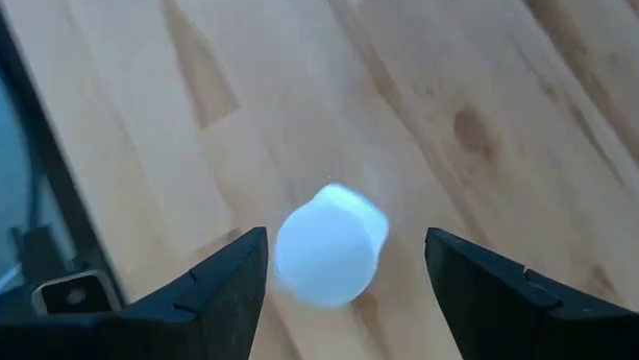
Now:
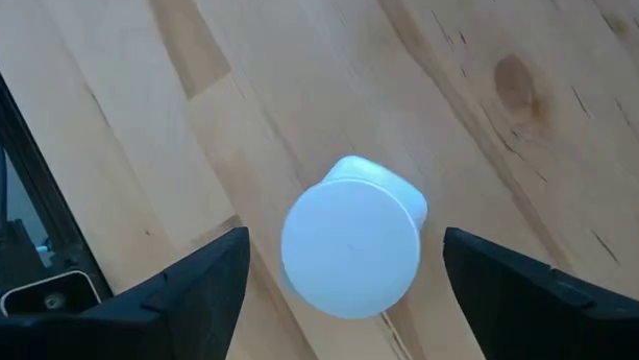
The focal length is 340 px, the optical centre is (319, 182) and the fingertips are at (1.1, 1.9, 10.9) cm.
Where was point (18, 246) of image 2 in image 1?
[47, 247]
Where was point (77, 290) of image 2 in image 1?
[94, 288]
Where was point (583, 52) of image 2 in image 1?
[524, 109]
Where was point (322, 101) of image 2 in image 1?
[312, 137]
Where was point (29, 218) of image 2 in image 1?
[56, 223]
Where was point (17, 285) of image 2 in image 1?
[47, 280]
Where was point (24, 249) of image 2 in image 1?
[52, 250]
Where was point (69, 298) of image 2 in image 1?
[88, 295]
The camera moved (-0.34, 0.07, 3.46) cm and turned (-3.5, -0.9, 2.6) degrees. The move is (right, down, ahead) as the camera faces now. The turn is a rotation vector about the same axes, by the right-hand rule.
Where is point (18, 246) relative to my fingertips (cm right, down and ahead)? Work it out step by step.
Match in image 1: (47, 247)
Lens distortion: small
Corrected for the turn = (47, 247) rotated by (3.5, 0.9, -2.6) degrees = (61, 237)
Disparity in x = 61 - 18 = 43 px
Pixels from centre = 61 - 319 = -258 px
Depth = (focal length * move right - pixels from centre * move ahead) / disparity = (340 * (-0.34) - (-258) * 3.46) / 43 = (-115.6 - (-892.68)) / 43 = 777.08 / 43 = 18.1 cm
Right of the camera: about -16.3 cm
Down from the camera: about 3.5 cm
Offset = (right, down, depth) - fingertips = (-16.3, 3.5, 18.1) - (1.1, 1.9, 10.9) = (-17.4, 1.6, 7.2) cm
Would the fingertips close on that exact spot? no
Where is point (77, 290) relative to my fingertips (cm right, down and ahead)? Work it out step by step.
Match in image 1: (94, 288)
Lens distortion: small
Corrected for the turn = (94, 288) rotated by (3.5, 0.9, -2.6) degrees = (110, 274)
Disparity in x = 110 - 77 = 33 px
Pixels from centre = 110 - 319 = -209 px
Depth = (focal length * move right - pixels from centre * move ahead) / disparity = (340 * (-0.34) - (-209) * 3.46) / 33 = (-115.6 - (-723.14)) / 33 = 607.54 / 33 = 18.4 cm
Right of the camera: about -13.3 cm
Down from the camera: about 5.9 cm
Offset = (right, down, depth) - fingertips = (-13.3, 5.9, 18.4) - (1.1, 1.9, 10.9) = (-14.4, 4.0, 7.5) cm
Would the fingertips close on that exact spot? no
